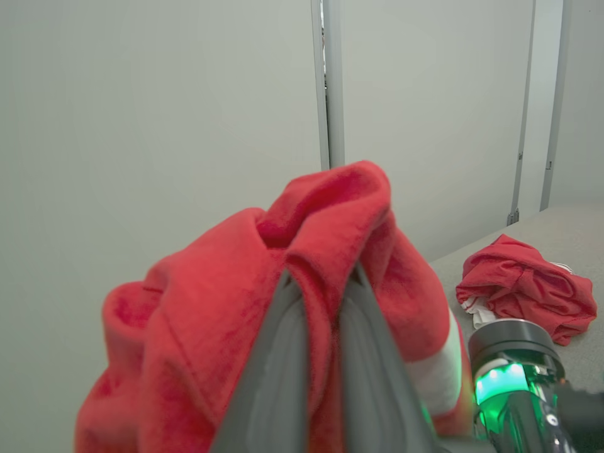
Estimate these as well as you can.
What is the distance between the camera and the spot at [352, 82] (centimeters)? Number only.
74.3
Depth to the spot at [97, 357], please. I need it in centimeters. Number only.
58.8
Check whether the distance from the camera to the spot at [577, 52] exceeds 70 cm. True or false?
True
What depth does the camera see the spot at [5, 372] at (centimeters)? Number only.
51.6
